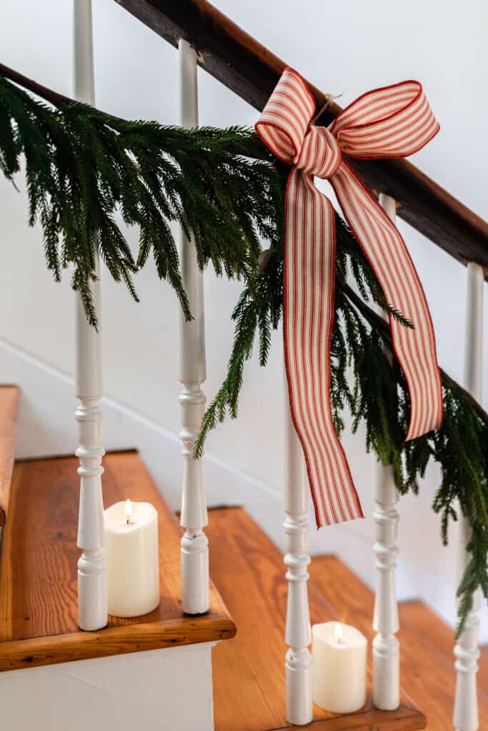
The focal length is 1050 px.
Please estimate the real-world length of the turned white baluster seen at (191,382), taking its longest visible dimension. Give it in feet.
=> approximately 2.5 ft
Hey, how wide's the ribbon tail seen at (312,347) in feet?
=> approximately 0.2 ft
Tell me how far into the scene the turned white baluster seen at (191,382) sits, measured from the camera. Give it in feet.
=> approximately 4.5 ft
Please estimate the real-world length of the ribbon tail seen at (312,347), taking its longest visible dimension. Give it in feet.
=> approximately 1.4 ft
